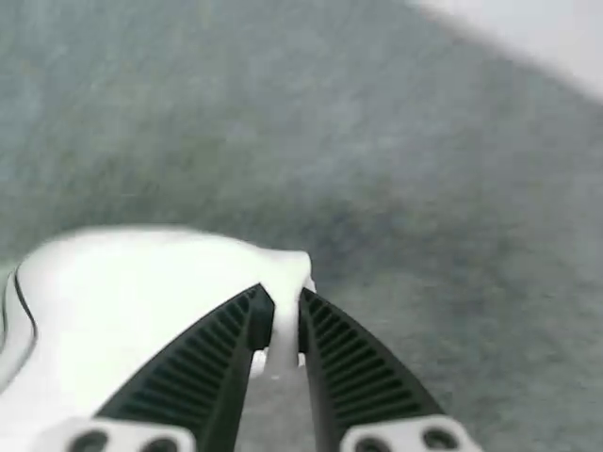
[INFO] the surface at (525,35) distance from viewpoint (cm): 32.7
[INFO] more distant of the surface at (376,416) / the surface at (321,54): surface at (321,54)
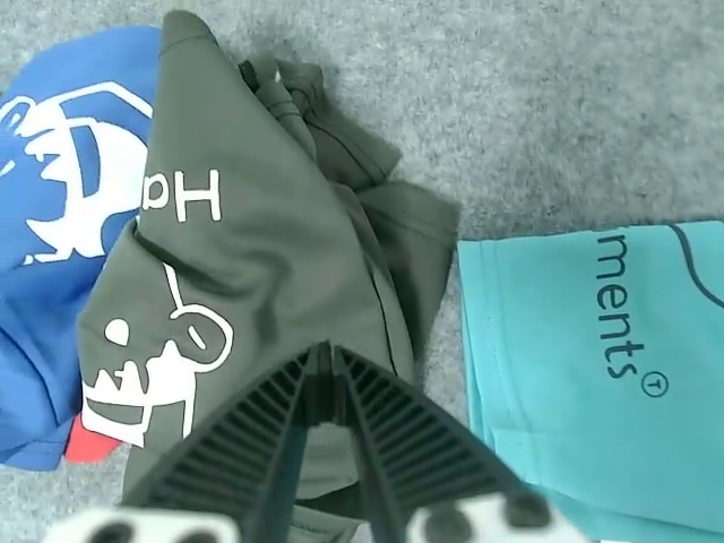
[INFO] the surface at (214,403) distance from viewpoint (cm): 20.3
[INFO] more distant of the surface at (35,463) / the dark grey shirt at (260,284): surface at (35,463)
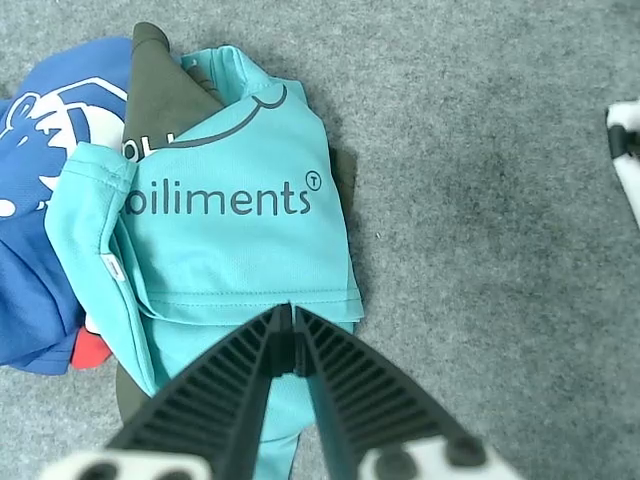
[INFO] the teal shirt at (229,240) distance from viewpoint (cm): 24.2
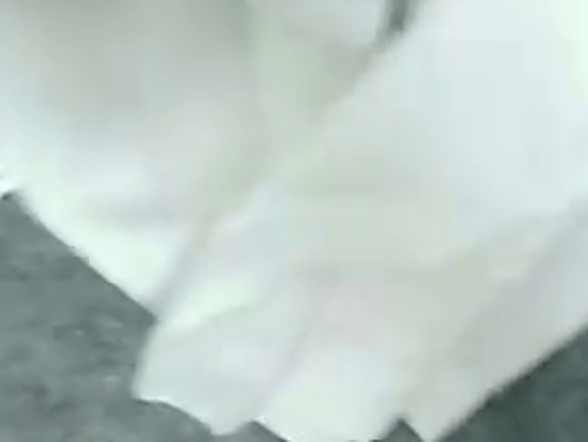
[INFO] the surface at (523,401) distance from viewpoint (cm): 21.2
